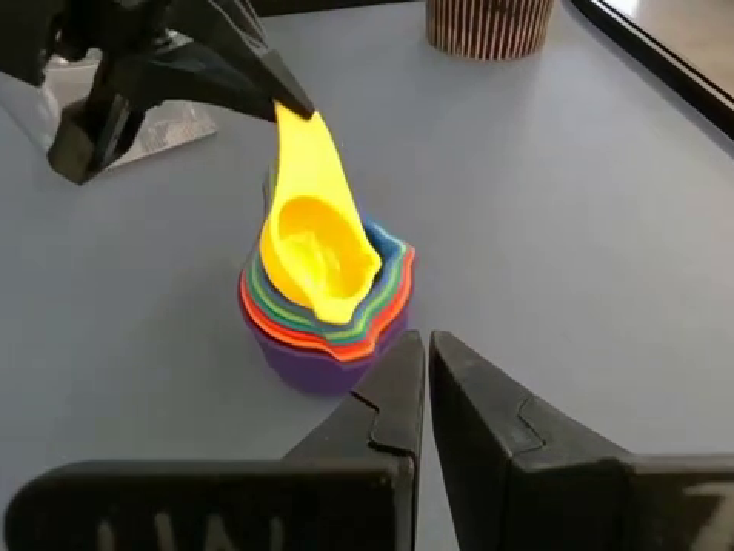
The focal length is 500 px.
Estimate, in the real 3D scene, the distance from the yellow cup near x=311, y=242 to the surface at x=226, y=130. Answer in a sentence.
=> My estimate is 9.6 inches.
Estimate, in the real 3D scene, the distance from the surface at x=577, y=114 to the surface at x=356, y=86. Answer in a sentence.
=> My estimate is 7.6 inches.
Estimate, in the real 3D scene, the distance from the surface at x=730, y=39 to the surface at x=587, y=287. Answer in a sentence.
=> My estimate is 101.0 inches.
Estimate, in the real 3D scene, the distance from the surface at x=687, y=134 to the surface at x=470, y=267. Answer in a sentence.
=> My estimate is 9.1 inches.
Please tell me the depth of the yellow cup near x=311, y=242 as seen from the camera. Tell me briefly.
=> Depth: 8.6 inches.
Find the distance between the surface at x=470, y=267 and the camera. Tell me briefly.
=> Roughly 11.9 inches from the viewpoint.
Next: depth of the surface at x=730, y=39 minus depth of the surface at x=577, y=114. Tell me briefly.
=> By about 67.9 inches.
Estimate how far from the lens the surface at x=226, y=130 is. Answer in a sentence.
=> The depth is 16.5 inches.
